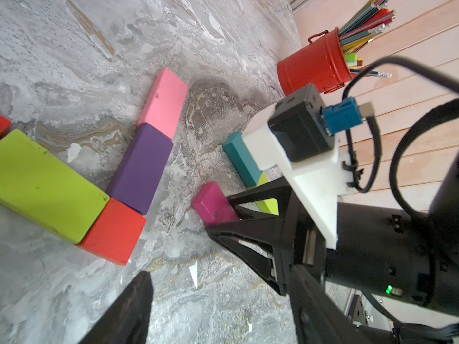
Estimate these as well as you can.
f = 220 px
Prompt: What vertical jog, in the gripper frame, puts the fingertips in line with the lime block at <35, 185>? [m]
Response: It's 0.022 meters up.

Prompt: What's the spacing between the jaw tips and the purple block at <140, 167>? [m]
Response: Estimated at 0.096 meters.

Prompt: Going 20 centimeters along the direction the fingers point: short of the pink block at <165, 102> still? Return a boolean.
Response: False

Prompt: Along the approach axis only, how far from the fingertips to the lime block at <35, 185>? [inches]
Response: 1.3 inches in the pointing direction.

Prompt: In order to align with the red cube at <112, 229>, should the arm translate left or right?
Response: Going by the photo, left.

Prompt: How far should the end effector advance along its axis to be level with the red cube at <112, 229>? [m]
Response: About 0.040 meters.

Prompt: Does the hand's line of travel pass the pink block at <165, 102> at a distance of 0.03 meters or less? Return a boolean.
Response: False

